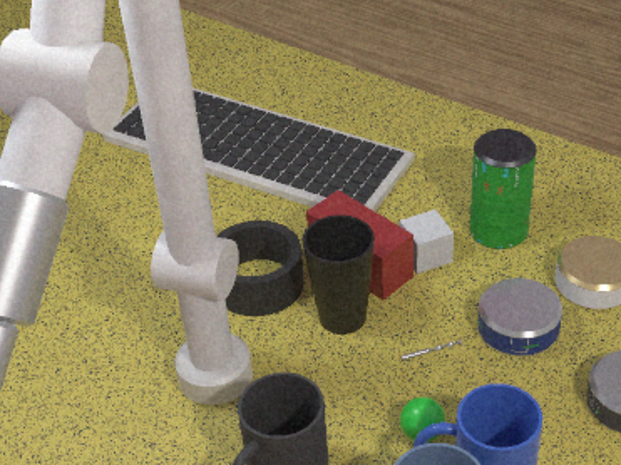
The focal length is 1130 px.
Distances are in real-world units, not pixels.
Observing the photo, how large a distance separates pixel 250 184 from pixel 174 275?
355mm

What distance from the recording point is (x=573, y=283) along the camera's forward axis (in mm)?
1149

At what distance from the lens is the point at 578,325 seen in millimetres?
1146

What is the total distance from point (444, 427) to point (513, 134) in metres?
0.380

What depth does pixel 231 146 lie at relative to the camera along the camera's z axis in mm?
1376

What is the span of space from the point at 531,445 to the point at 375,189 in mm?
464

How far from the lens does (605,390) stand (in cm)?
103.4

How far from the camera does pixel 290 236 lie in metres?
1.201

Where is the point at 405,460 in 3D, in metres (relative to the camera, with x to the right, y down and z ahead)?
(0.077, 0.186, 0.909)

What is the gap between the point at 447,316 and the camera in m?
1.166

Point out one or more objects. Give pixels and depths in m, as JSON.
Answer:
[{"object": "can", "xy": [502, 188], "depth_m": 1.176}, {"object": "mug", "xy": [497, 427], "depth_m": 0.992}]

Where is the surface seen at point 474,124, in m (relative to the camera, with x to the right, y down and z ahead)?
(0.206, -0.135, 1.412)

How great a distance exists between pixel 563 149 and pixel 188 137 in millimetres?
610

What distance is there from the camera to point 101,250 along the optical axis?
4.182 feet

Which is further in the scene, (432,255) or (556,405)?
(432,255)

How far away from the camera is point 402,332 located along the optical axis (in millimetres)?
1154
